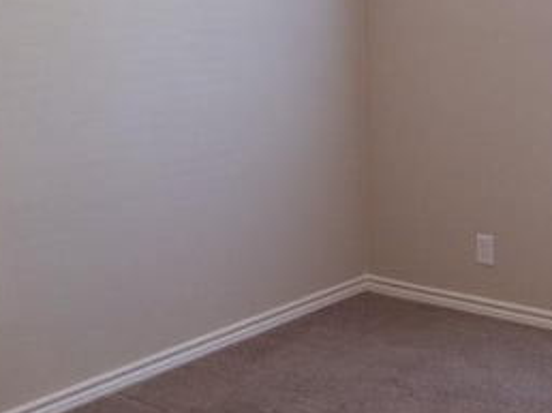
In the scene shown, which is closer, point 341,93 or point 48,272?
point 48,272

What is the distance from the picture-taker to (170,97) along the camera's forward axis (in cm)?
360

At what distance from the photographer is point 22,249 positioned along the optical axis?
10.7 feet

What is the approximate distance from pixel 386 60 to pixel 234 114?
0.83 metres

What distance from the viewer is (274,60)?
13.0 ft

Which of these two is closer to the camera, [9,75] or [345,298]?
[9,75]

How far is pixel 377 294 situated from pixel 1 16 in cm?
216

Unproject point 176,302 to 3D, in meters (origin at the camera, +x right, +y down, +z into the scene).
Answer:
(-0.36, 0.35, 3.77)

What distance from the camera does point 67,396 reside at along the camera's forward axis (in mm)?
3452

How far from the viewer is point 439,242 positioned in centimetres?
427

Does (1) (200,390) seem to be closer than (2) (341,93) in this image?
Yes

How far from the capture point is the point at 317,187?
4.26m

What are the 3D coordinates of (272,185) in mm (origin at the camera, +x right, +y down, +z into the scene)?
(-9, -90, 4057)

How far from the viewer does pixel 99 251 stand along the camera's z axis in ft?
11.4

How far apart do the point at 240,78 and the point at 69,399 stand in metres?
1.31

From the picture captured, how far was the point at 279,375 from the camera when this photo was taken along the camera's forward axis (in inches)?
143

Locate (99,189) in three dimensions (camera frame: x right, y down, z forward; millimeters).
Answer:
(-590, -65, 3444)

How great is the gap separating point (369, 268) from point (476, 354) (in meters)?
0.94

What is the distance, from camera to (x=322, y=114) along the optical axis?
13.8ft

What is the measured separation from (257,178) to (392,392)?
1052 millimetres

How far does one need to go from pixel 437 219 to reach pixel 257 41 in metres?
1.12
